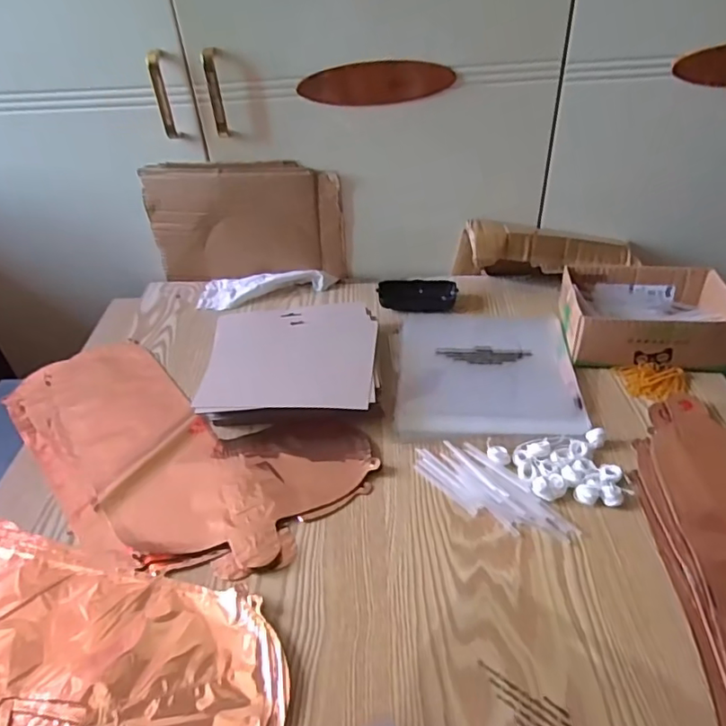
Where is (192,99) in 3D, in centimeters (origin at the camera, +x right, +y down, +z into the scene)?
(-22.0, -34.1, 71.5)

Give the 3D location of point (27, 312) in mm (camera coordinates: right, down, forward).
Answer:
(-642, -97, 1058)

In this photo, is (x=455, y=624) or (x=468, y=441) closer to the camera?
(x=455, y=624)

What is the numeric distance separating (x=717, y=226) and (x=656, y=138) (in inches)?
7.00

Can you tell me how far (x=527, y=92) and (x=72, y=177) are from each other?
814 mm

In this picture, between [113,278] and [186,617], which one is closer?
[186,617]

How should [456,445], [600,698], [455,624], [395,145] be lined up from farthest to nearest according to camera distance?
[395,145]
[456,445]
[455,624]
[600,698]

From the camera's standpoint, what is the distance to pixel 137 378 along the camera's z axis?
27.44 inches

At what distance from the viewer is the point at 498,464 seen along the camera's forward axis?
0.552m

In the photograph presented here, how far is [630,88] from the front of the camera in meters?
0.710

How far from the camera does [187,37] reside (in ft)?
2.215

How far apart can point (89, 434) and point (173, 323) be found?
0.220m

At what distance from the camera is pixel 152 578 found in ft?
1.595

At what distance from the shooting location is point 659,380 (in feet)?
2.106

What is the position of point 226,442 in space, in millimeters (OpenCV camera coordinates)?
(-150, 88, 610)

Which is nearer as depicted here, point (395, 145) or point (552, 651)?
point (552, 651)

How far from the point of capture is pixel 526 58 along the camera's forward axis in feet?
2.279

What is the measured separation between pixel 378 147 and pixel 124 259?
66.0 cm

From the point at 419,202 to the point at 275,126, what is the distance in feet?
0.744

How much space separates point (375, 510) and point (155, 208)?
0.555 m

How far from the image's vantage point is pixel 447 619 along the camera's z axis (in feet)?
1.462

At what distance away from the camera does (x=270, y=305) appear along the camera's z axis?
0.816 metres

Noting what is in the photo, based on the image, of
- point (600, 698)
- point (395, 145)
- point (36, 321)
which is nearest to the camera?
point (600, 698)
